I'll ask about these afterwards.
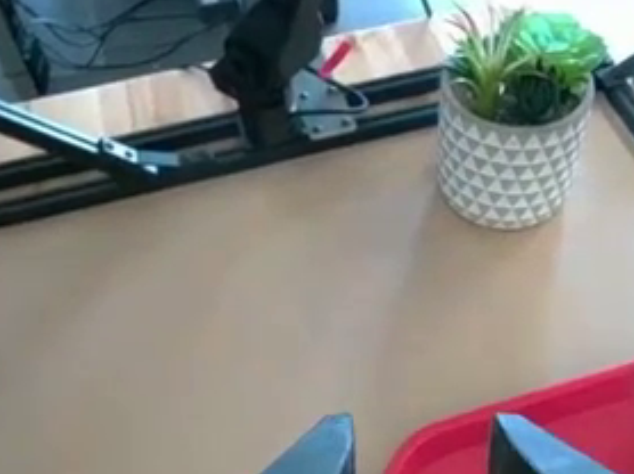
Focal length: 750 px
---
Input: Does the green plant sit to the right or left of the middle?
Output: right
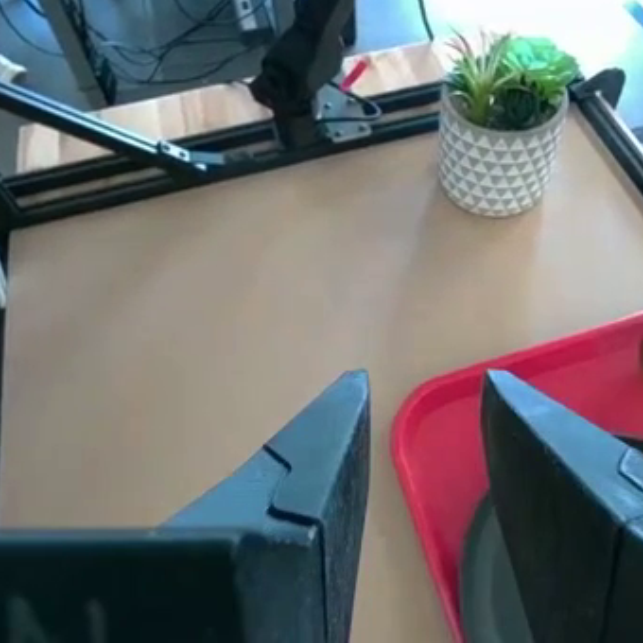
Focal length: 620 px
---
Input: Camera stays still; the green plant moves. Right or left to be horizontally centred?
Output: left
